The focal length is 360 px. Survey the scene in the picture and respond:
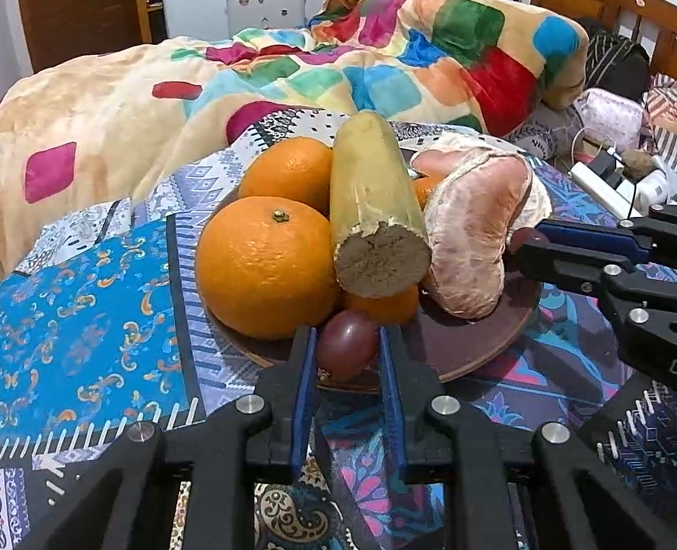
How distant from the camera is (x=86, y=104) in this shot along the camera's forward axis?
44.9 cm

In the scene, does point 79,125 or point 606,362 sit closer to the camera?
point 606,362

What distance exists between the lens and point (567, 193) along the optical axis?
0.25m

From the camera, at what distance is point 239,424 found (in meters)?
0.07

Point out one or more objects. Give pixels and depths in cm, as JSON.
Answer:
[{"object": "purple passion fruit", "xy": [349, 345], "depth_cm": 11.8}]

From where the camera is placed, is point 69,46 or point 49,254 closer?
point 49,254

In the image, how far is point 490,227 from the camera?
167mm

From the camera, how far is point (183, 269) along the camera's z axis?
208 millimetres

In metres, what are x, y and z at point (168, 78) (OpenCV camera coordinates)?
(-0.301, -0.333, 0.511)

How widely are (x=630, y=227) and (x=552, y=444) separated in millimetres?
121

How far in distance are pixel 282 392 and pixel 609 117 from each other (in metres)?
0.99

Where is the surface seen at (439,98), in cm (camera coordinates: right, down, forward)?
(15.4, -26.9, 49.5)

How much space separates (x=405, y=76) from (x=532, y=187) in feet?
1.41

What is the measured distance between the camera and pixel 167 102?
0.43 meters

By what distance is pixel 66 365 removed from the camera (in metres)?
0.16

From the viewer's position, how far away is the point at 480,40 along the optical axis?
534 mm

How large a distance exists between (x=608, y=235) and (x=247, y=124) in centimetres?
36.3

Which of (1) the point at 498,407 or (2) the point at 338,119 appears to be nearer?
(1) the point at 498,407
